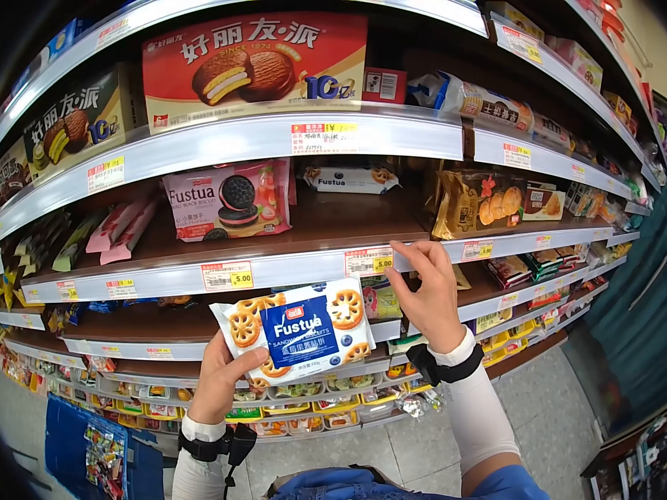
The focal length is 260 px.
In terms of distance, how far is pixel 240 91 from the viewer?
0.702 ft

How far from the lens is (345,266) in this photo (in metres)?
0.342

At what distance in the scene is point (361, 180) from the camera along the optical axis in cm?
44.4

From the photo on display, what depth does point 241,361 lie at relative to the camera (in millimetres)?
233

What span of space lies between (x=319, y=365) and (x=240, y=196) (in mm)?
236

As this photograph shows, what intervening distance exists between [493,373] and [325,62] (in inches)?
73.22

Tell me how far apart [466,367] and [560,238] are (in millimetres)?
442

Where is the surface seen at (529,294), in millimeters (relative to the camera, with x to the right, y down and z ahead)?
(551, 122, 556)

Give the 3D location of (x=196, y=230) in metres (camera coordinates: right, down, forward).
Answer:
(-0.198, -0.030, 0.329)

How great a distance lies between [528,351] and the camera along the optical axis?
132.3 centimetres

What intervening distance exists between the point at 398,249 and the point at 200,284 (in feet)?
0.881

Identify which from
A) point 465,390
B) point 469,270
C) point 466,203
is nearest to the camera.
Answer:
point 465,390

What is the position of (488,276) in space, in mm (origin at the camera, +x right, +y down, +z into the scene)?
(394, 66, 563)

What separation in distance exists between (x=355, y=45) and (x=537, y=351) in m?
2.147

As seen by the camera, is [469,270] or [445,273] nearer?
[445,273]

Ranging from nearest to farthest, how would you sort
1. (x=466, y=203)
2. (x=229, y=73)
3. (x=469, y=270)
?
(x=229, y=73)
(x=466, y=203)
(x=469, y=270)

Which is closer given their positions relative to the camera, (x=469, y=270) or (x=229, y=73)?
(x=229, y=73)

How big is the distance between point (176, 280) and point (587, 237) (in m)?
0.935

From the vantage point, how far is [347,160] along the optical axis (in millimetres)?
457

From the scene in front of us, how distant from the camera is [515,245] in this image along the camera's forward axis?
39.4cm

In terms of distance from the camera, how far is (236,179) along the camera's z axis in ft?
1.026

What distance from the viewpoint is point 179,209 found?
0.313 m
